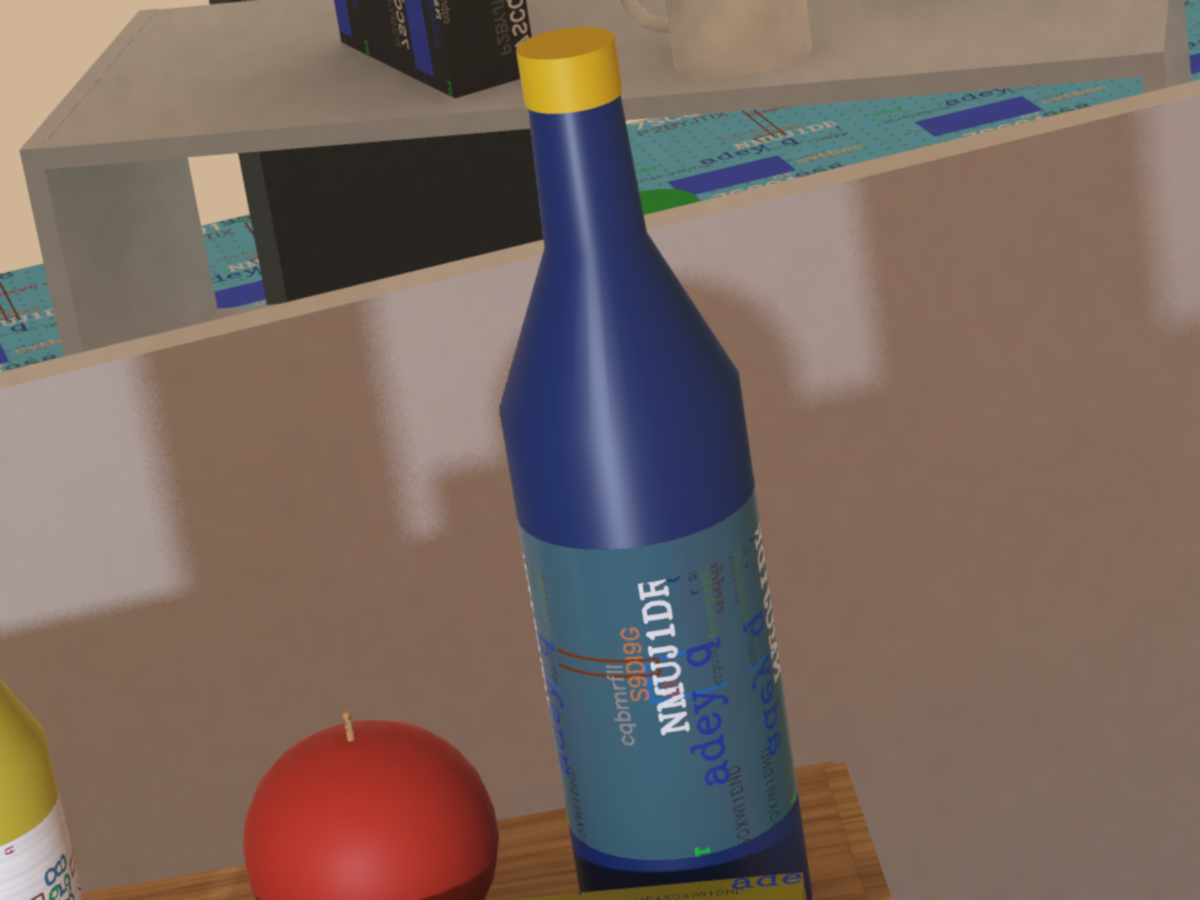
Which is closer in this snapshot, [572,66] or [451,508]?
[572,66]

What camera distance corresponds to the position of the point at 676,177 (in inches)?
228.83

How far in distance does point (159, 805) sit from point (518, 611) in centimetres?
18.8

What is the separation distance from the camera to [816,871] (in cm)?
129.7

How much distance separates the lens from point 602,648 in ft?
3.971

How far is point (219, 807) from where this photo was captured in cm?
179.3

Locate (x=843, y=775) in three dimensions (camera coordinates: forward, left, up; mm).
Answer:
(1354, -85, -113)

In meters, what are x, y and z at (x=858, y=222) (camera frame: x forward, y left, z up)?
(1.788, -0.119, 0.105)

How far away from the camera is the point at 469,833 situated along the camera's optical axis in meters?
1.254

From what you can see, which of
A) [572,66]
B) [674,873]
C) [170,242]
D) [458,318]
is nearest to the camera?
[572,66]

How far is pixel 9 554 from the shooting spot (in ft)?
5.642

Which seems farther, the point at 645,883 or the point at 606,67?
the point at 645,883

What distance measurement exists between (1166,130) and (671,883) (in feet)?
2.264

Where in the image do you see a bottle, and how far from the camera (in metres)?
(639, 522), 1.190 metres

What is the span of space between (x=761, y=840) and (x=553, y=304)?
191 millimetres

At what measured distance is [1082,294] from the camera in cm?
183.5

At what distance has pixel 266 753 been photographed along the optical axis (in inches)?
70.50
